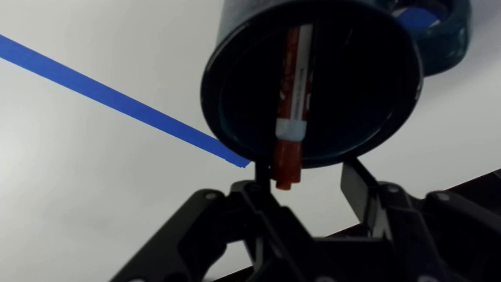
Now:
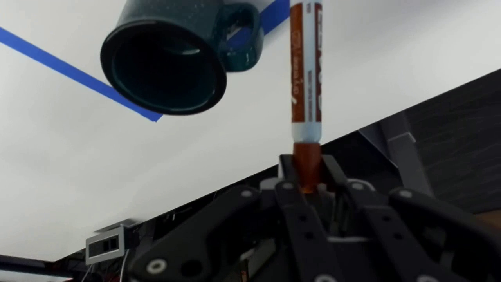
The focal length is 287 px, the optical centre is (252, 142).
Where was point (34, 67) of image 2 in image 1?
[101, 112]
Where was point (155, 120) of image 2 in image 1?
[243, 166]
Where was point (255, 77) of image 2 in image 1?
hidden
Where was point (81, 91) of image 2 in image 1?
[156, 136]
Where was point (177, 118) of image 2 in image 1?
hidden
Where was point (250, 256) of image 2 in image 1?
on the gripper
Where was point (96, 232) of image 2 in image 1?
out of view
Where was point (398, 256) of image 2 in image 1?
on the gripper
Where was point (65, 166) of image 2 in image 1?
[132, 227]
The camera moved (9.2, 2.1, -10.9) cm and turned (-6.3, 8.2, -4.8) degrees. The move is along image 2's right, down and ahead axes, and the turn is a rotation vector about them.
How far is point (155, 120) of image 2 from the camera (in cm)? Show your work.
Same point in image 1: (243, 166)
Lens distortion: small
Corrected for the turn = (243, 166) rotated by (6.3, -8.2, 4.8) degrees = (201, 132)
Disparity in x = 201 - 155 = 46 px
Pixels from centre = 201 - 252 = -51 px
Depth = (focal length × move right - pixels from centre × move ahead) / disparity = (287 × 9.2 - (-51) × (-10.9)) / 46 = (2640.4 - 555.9) / 46 = 2084.5 / 46 = 45.3 cm
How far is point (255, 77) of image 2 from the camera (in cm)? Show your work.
Same point in image 1: hidden, so can't triangulate
Estimated depth ≈ 37.3 cm
